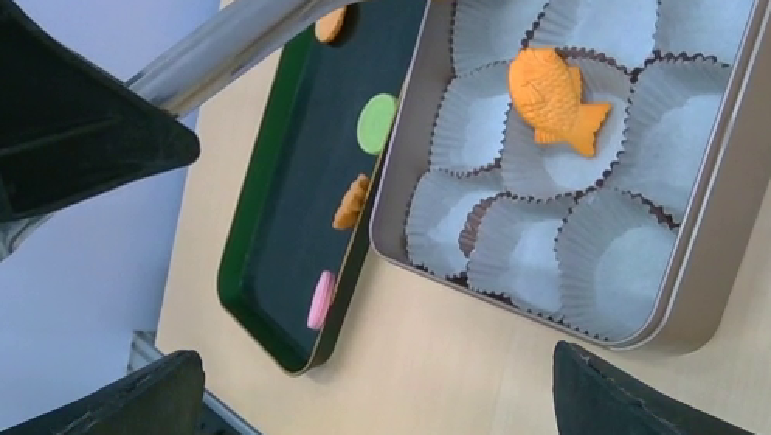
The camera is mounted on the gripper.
Prompt: Which arrow key, left or right, moves a cursor on this image from the pink cookie at (326, 285) toward the orange fish cookie at (543, 84)?
A: left B: right
Response: B

Prompt: If the photo were rotated 90 degrees clockwise, which would be further left: the pink cookie at (326, 285) or the orange fish cookie at (543, 84)?
A: the pink cookie B: the orange fish cookie
Response: A

Prompt: If I put my fingers on the right side of the pink cookie at (326, 285), from the camera's view, are they between the pink cookie at (326, 285) and the orange fish cookie at (543, 84)?
A: yes B: no
Response: A

